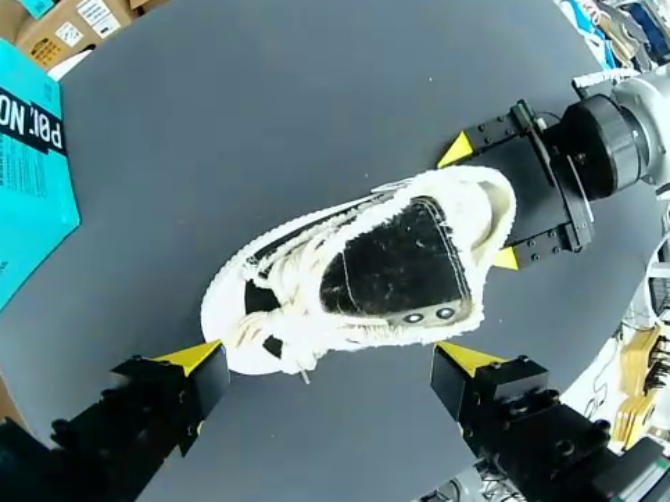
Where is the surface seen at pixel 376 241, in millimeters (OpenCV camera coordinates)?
(22, -5, 154)

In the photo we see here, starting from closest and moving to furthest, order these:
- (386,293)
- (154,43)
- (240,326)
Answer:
(386,293) → (240,326) → (154,43)

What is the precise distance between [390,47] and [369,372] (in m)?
0.319

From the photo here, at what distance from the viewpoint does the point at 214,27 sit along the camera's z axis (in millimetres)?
233

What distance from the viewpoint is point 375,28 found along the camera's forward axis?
0.811ft

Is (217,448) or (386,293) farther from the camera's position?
(217,448)

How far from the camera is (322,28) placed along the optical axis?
24.2cm

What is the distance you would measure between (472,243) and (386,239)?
10.5cm

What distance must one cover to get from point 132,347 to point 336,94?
0.308 metres

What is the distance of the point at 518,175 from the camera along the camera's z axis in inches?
10.13

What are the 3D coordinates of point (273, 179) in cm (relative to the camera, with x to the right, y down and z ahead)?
(-5.1, -6.0, 23.6)

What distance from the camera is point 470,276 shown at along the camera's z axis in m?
0.137

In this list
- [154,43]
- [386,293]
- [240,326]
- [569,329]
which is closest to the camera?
[386,293]

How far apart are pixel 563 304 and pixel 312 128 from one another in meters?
0.336

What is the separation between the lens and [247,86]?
0.235 m

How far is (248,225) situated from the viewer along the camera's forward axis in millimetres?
234

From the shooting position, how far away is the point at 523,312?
0.257 meters

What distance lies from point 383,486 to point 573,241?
1.004 ft

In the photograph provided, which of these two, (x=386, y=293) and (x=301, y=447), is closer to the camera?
(x=386, y=293)

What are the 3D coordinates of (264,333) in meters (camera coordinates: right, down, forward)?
(-0.042, 0.050, 0.168)

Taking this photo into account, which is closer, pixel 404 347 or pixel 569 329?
pixel 404 347

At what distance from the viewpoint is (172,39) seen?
0.749ft

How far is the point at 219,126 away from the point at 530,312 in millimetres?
360
